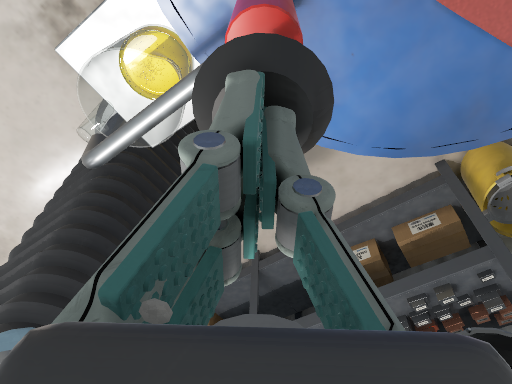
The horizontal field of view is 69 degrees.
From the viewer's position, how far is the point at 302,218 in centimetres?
8.9

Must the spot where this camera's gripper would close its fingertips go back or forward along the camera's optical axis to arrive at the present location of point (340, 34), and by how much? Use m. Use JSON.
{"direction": "forward", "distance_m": 0.240}

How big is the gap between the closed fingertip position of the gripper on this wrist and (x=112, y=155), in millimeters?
210

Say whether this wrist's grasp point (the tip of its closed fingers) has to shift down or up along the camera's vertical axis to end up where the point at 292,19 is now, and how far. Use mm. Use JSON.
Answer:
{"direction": "up", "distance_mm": 84}

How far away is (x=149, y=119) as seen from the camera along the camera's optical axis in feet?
0.94

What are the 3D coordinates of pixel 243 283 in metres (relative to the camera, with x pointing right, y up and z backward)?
(-0.064, -0.470, -1.927)

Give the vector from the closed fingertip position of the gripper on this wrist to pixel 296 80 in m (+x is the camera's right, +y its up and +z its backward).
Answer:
(0.013, 0.026, -0.007)

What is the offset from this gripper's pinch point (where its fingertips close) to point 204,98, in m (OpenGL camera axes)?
(-0.022, 0.022, -0.017)

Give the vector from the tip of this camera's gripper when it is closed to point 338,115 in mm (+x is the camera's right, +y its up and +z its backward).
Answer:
(92, 71, -292)

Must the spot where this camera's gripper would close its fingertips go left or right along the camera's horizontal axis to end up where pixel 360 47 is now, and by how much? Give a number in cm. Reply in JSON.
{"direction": "right", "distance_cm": 10.4}

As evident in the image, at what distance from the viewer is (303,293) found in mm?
1965

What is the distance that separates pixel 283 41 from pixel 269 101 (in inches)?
0.89

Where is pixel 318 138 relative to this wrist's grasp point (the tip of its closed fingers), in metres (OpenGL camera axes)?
(0.026, 0.008, -0.032)

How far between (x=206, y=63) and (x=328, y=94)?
0.05m

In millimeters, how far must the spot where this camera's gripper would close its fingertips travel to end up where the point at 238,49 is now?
40

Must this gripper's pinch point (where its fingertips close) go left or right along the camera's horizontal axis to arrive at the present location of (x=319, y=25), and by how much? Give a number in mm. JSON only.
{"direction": "right", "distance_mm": 61}

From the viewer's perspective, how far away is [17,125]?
5.135 ft

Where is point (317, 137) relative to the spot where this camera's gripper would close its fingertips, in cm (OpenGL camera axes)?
(2.5, 0.8, -3.0)

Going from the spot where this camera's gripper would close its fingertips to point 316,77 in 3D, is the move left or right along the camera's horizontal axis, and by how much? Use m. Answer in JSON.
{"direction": "right", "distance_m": 0.022}

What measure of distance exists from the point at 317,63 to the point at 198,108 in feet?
0.17
